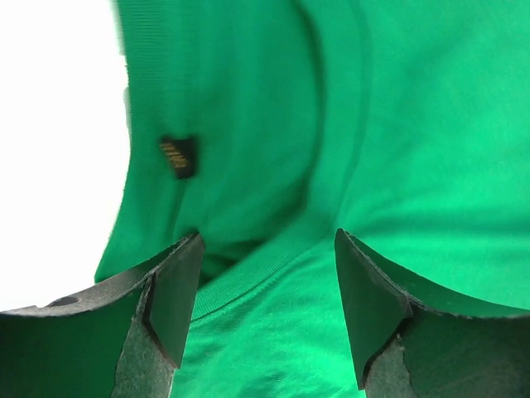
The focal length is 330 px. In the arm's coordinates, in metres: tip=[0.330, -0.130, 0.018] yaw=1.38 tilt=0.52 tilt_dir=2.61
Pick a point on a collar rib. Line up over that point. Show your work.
Collar rib: pixel (248, 269)
Spot straight below the gripper: (263, 235)
Gap right in the image ≈ -0.008 m
Gap up in the image ≈ -0.019 m
Image right, in the arm's axes = (cos(yaw), sin(yaw)) = (cos(1.38), sin(1.38)) = (0.190, 0.982)
Image up, in the arm's axes = (-sin(yaw), cos(yaw)) = (-0.982, 0.190)
Move = gap right × image right + gap up × image up = -0.008 × (0.190, 0.982) + (-0.019) × (-0.982, 0.190) = (0.017, -0.011) m
New position = tip + move = (0.330, -0.130) + (0.017, -0.011) = (0.347, -0.141) m
Length of the move = √(0.017² + (-0.011)²) = 0.02025 m
Lined up to begin with (within 0.02 m)? 0.02025 ≥ 0.02, so no
